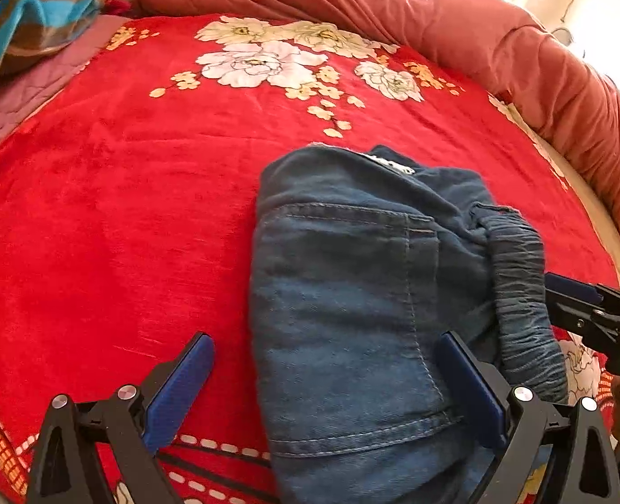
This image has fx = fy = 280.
1. Which one is more in the foreground, the red floral blanket at <100, 225> or the spot at <384, 470>?
(A) the spot at <384, 470>
(B) the red floral blanket at <100, 225>
(A)
2. Which one is more in the foreground, the spot at <232, 286> or the spot at <302, 334>?
(A) the spot at <302, 334>
(B) the spot at <232, 286>
(A)
3. What's the camera's distance to the spot at <532, 294>?
(A) 21 centimeters
(B) 30 centimeters
(C) 10 centimeters
(D) 14 centimeters
(C)
4. How far away from the viewer does the spot at <249, 393> sit?
(A) 46 centimeters
(B) 11 centimeters
(C) 5 centimeters
(D) 22 centimeters
(B)
5. What's the distance between the spot at <302, 334> and the red floral blanket at <100, 225>?
(A) 68 centimeters
(B) 14 centimeters
(C) 7 centimeters
(D) 31 centimeters
(B)
6. What's the camera's distance to the spot at <350, 243>?
(A) 47 centimeters
(B) 23 centimeters
(C) 11 centimeters
(C)
7. what depth is the spot at <327, 246> at
(A) 11 centimeters
(B) 50 centimeters
(C) 18 centimeters
(D) 30 centimeters
(A)
